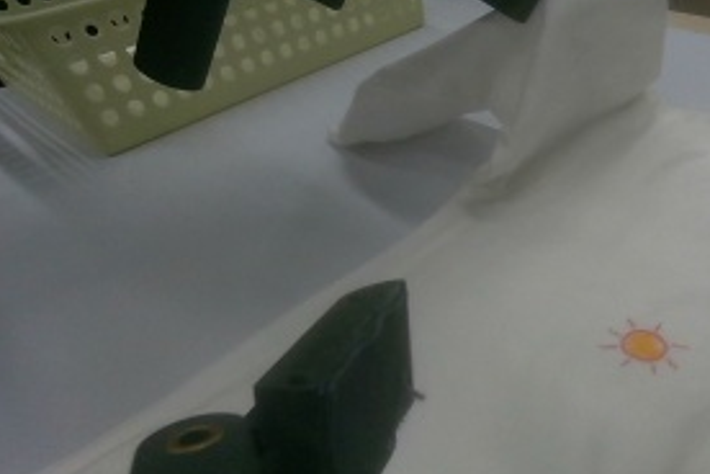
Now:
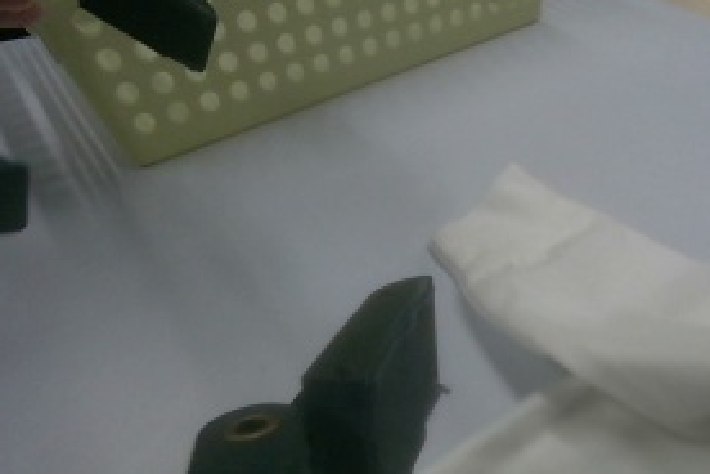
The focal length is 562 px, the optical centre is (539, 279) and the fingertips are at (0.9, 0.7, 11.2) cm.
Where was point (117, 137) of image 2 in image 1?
[87, 130]
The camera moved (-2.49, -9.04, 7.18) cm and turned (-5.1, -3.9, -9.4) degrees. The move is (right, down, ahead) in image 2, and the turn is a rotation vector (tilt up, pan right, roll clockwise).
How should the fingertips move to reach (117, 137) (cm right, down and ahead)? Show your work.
In image 1: (87, 130)
Lens distortion: small
Without the rotation = (87, 130) rotated by (5.1, 3.9, 9.4) degrees = (166, 16)
Parallax in y = 16 − 137 = -121 px
Pixels from centre = 16 − 279 = -263 px
Depth = (focal length × move down − pixels from centre × move ahead) ÷ parallax = (562 × (-9.04) − (-263) × 7.18) ÷ (-121) = (-5080.48 − (-1888.34)) ÷ (-121) = -3192.14 ÷ (-121) = 26.4 cm
Right of the camera ≈ -20.1 cm
Down from the camera ≈ -6.7 cm
Offset = (right, down, depth) − fingertips = (-20.1, -6.7, 26.4) − (0.9, 0.7, 11.2) = (-21.0, -7.4, 15.2) cm
Is that point where the fingertips would close? no
